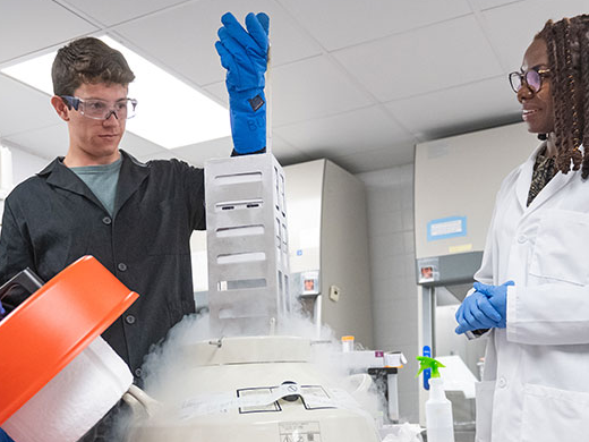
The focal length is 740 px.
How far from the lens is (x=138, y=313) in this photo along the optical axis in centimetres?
131

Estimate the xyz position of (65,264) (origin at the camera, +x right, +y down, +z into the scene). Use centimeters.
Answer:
(-41, 8, 132)

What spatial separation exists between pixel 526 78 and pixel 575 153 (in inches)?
9.3

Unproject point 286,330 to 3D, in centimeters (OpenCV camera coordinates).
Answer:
(-1, 16, 113)

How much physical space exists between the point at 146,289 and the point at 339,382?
0.41 metres

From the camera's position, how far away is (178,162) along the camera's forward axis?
151cm

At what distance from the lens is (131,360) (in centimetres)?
126

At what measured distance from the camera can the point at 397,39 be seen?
11.2 ft

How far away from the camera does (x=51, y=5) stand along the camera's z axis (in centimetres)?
303

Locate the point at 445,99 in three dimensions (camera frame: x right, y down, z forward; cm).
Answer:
(84, -68, 412)

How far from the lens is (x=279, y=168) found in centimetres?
116

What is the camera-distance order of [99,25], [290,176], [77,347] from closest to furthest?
[77,347]
[99,25]
[290,176]

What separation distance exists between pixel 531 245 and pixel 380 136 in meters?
3.32

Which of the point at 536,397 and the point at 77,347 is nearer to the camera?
the point at 77,347

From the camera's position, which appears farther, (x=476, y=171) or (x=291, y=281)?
(x=476, y=171)

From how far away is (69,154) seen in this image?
60.0 inches

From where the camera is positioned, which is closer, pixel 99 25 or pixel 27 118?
pixel 99 25

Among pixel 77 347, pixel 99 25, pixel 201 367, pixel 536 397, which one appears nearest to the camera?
pixel 77 347

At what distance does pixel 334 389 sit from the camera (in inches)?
41.3

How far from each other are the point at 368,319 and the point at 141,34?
107 inches

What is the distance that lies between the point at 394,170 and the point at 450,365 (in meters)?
1.57

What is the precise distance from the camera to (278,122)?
439cm

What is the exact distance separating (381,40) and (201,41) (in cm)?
83
